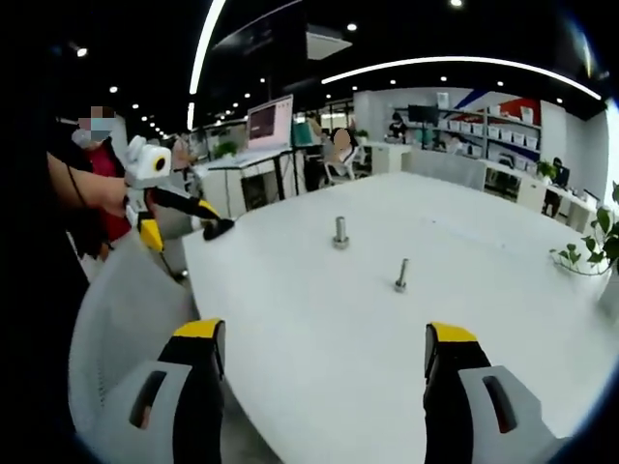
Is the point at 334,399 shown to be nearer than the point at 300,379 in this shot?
Yes

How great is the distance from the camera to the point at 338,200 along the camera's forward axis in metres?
0.695

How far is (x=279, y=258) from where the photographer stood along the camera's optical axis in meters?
0.410

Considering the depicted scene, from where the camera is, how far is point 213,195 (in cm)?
187.7

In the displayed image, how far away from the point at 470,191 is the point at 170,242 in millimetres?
1864

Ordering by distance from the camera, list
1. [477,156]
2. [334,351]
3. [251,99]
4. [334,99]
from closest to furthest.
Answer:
[334,351] < [477,156] < [251,99] < [334,99]

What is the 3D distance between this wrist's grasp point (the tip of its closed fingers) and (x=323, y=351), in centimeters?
12.4

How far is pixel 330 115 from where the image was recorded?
14.940ft

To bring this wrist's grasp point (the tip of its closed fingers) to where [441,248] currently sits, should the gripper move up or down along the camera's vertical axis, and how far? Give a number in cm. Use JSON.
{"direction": "up", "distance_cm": 3.5}

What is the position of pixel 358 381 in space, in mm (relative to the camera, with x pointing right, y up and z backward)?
(45, -158, -181)

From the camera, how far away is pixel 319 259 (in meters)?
0.397

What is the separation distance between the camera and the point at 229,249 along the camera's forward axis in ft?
1.486

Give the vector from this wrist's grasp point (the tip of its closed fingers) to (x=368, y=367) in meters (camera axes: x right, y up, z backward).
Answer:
(0.055, -0.088, -0.070)

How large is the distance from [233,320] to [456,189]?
0.989m

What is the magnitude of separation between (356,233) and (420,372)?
346 mm

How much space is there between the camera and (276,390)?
6.97 inches

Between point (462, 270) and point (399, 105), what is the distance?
4.786 meters

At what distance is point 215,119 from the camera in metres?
4.032

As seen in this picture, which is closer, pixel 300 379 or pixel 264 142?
pixel 300 379

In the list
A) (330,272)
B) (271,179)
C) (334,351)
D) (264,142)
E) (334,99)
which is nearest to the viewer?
(334,351)

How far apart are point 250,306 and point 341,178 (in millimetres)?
2244

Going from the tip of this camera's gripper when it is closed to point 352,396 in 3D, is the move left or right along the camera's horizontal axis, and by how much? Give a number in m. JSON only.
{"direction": "right", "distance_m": 0.033}

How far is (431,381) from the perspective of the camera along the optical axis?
6.4 centimetres

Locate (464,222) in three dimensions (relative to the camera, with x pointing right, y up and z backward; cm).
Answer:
(43.0, 4.0, -48.8)

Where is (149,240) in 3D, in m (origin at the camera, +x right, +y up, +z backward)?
(-0.205, -0.005, -0.190)

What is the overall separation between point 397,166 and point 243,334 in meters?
3.447
